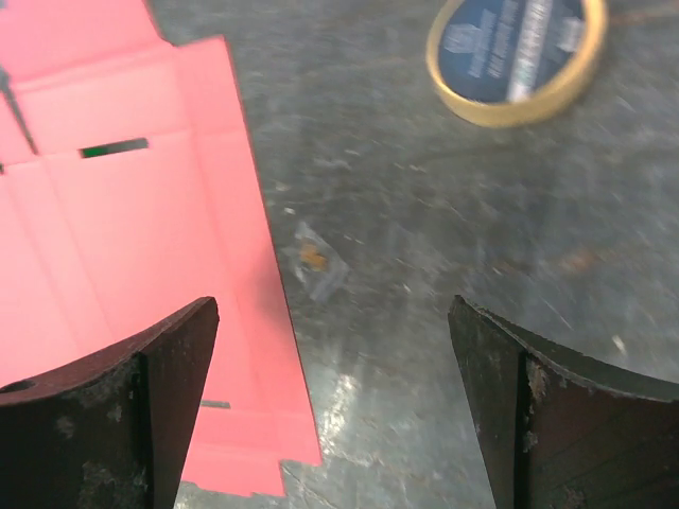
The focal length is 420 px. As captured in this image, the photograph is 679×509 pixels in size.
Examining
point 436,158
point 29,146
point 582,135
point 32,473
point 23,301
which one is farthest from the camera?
point 436,158

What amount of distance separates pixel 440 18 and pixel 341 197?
153mm

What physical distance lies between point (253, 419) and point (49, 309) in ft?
0.376

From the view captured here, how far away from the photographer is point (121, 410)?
83mm

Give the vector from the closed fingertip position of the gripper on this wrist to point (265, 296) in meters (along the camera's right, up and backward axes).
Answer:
(-0.027, 0.001, -0.019)

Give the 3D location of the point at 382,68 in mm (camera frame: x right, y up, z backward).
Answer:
(38, 160, -354)

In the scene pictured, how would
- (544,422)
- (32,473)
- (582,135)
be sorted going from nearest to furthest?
1. (32,473)
2. (544,422)
3. (582,135)

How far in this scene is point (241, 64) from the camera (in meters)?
0.425

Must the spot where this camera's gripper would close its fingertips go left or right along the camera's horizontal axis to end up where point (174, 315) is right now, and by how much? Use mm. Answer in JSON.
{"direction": "left", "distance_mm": 47}

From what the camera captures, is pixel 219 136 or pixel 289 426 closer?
pixel 219 136

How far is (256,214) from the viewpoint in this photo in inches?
6.12

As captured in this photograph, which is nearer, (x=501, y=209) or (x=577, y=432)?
(x=577, y=432)

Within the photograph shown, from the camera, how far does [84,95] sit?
0.158 m

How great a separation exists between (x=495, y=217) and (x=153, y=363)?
261 millimetres

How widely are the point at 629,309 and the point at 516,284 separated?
6.7 centimetres

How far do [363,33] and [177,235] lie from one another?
28.7cm

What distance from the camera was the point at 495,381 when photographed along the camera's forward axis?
108 millimetres

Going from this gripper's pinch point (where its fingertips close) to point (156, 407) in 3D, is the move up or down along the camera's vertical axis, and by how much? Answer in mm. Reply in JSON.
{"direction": "down", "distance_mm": 19}

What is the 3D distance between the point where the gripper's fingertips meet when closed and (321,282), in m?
0.202

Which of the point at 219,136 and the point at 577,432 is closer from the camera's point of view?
the point at 577,432

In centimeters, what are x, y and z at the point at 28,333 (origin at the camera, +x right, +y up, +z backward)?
(-16.0, -4.0, -21.2)

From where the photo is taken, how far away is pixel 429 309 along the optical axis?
31.0cm

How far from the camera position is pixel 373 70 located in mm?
357

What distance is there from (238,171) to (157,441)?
92 mm

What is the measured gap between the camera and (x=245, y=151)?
0.487ft

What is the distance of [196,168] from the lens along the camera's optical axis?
15.7 centimetres

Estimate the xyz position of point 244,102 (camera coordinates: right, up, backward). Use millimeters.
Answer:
(-94, 154, -416)
